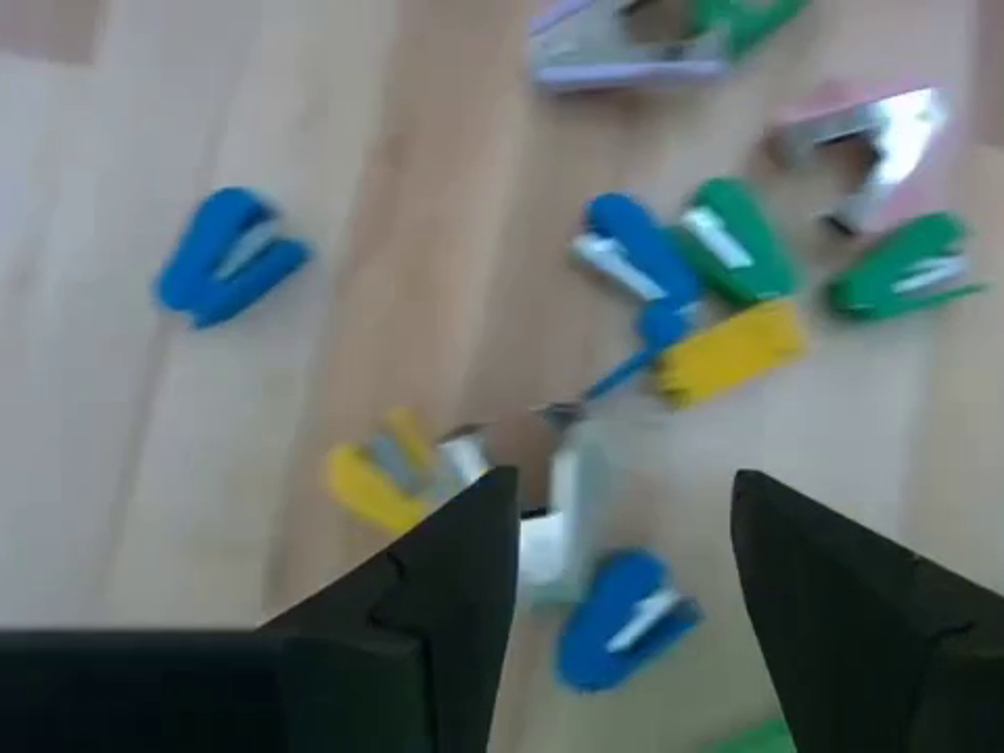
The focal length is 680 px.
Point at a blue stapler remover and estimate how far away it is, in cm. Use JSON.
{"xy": [235, 260], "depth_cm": 18.6}
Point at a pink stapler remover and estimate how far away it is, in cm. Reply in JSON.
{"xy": [894, 116], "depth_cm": 19.2}
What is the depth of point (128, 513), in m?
0.192
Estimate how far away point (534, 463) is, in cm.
19.5
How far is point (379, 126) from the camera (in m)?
0.204
